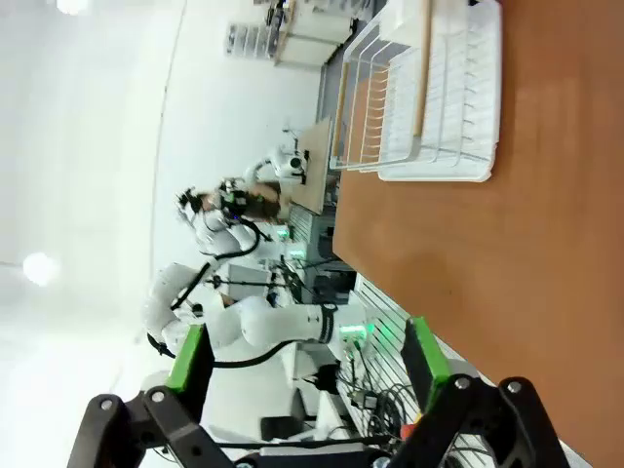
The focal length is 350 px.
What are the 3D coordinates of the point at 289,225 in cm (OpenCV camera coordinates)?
(-18.9, -11.8, 284.9)

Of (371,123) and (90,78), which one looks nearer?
(371,123)

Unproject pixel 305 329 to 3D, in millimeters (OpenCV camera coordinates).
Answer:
(-21, 271, 1057)

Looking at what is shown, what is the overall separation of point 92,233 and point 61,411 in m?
2.989

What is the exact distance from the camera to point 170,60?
4.914m

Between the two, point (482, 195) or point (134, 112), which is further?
point (134, 112)

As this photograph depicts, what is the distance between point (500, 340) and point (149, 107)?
5.845m

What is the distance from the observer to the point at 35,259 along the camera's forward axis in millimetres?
4633

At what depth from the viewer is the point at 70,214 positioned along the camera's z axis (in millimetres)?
4914

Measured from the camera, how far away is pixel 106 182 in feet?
16.469

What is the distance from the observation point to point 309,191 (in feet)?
7.981

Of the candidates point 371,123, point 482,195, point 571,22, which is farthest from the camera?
point 371,123

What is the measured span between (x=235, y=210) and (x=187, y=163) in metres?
4.674

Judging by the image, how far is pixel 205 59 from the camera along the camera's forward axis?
508.8 cm

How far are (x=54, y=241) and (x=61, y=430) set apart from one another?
331.0 cm

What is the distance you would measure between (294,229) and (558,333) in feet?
7.621

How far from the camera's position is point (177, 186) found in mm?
5387

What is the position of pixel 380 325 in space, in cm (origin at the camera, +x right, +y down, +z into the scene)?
(19.9, 24.8, 100.4)

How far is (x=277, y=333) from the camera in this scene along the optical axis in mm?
1025

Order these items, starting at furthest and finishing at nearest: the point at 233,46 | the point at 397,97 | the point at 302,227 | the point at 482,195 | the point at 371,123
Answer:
the point at 233,46, the point at 302,227, the point at 371,123, the point at 397,97, the point at 482,195

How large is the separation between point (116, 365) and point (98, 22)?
5507 mm

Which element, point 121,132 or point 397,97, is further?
point 121,132

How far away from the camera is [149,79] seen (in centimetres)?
488.5
